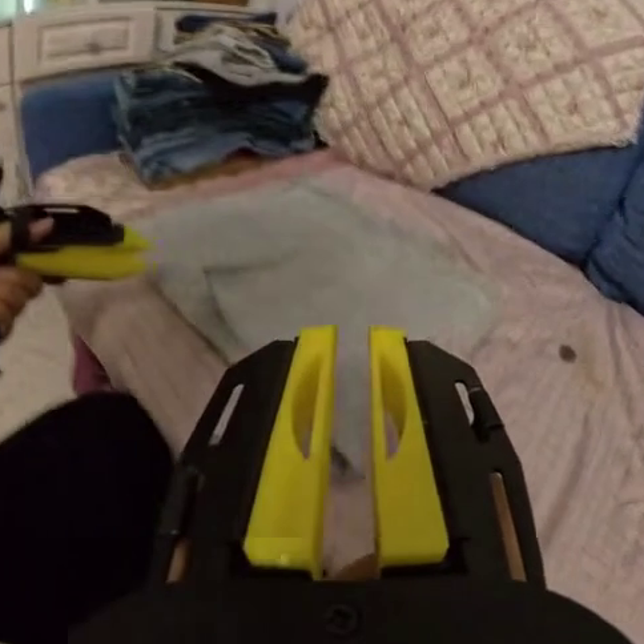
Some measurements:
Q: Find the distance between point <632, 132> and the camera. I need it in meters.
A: ~0.570 meters
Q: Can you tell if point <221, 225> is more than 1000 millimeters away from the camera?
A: no
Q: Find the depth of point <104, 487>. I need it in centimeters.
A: ~29.9 centimeters
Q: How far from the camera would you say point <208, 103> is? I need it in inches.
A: ~33.9 inches
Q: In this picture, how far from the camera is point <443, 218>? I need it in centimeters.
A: ~80.4 centimeters
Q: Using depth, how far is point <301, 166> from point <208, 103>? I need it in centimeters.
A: ~30.2 centimeters
